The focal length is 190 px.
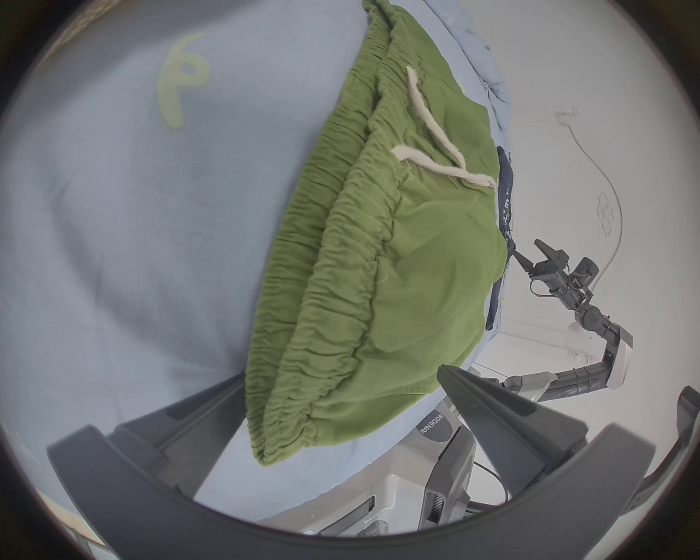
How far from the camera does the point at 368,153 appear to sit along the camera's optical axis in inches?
3.01

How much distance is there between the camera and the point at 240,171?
63 millimetres

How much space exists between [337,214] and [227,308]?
0.197 feet

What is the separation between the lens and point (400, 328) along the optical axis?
0.099m

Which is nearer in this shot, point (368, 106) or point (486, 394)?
point (486, 394)

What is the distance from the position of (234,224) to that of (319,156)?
0.048 metres

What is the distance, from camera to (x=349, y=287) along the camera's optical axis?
7.9 centimetres

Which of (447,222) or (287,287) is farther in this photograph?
(447,222)

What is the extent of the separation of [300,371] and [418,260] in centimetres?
8.4

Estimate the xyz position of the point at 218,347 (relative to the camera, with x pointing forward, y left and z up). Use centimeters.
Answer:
(6.8, 5.7, -2.9)

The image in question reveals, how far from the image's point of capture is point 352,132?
77 mm

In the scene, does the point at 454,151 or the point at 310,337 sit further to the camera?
the point at 454,151

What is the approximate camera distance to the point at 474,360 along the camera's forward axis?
510 mm

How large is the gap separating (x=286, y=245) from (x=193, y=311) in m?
0.047

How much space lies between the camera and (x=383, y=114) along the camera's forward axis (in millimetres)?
78

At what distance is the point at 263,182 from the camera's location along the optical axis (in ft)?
0.233

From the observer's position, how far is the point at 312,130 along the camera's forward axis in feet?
0.262

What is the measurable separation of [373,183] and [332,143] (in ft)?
0.092

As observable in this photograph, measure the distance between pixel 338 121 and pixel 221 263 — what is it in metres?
0.084

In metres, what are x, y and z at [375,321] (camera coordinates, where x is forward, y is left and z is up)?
(0.093, -0.012, -0.021)

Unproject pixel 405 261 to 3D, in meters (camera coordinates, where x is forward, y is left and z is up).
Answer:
(0.101, -0.030, 0.010)

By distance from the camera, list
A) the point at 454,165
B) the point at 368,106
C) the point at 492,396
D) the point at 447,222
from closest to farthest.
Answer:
the point at 492,396
the point at 368,106
the point at 447,222
the point at 454,165

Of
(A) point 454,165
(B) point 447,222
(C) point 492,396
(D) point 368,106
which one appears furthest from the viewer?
(A) point 454,165
